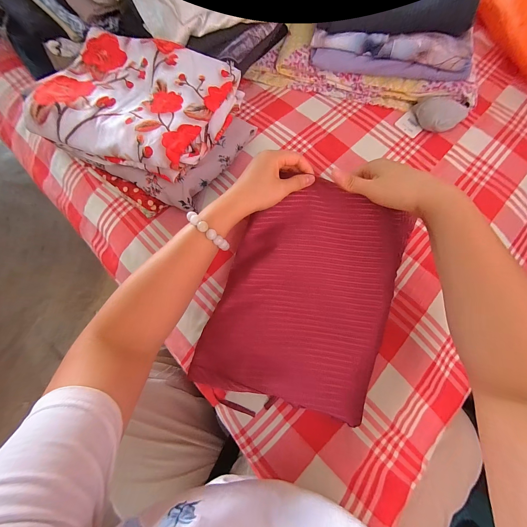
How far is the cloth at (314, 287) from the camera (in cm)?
31.2
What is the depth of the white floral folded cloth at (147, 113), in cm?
38.7
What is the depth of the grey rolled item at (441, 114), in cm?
45.1
